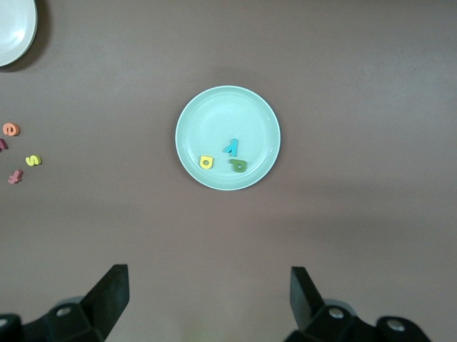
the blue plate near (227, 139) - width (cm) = 20
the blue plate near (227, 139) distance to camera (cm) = 54
